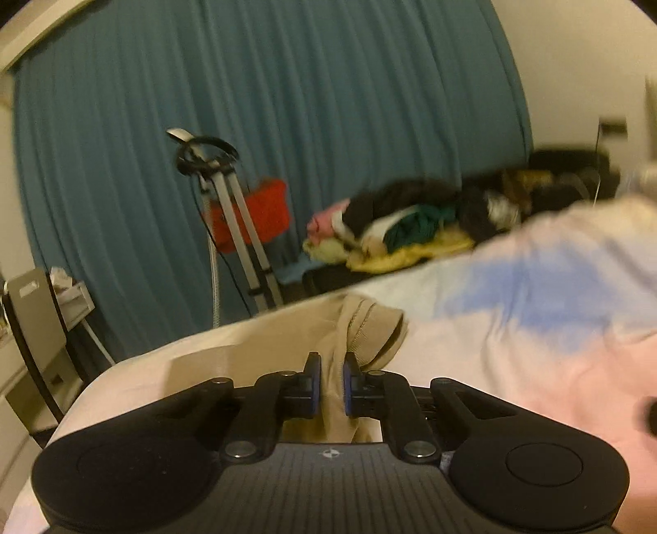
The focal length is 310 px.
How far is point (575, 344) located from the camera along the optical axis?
0.256 meters

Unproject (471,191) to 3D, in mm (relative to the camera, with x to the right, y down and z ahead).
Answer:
(572, -386, 1132)

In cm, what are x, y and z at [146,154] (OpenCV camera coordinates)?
(-91.3, -64.2, 120.3)

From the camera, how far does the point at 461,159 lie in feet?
4.768

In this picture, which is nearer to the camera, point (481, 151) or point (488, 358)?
point (488, 358)

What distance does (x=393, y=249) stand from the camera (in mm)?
1082

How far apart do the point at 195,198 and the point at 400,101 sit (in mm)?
1118

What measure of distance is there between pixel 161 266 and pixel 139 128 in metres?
0.728

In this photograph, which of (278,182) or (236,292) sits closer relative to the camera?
(278,182)

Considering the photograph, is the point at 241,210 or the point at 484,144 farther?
the point at 484,144

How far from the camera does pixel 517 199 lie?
1.157 m

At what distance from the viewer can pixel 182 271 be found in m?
1.412

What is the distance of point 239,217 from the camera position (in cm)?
108.6

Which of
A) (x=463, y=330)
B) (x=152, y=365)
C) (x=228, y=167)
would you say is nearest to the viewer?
(x=463, y=330)

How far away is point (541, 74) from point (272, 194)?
168.1 centimetres

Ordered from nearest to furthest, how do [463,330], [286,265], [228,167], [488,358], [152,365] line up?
[488,358] → [463,330] → [152,365] → [228,167] → [286,265]

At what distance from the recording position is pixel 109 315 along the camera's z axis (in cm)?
136.4

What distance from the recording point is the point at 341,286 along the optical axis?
1073 millimetres

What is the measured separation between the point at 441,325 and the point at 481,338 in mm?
56

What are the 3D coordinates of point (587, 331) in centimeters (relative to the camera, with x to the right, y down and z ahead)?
(29.7, 5.4, 26.2)

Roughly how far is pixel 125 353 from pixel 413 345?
171.9cm

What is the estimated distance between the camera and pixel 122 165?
1.189 metres

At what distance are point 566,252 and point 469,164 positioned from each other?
1285mm
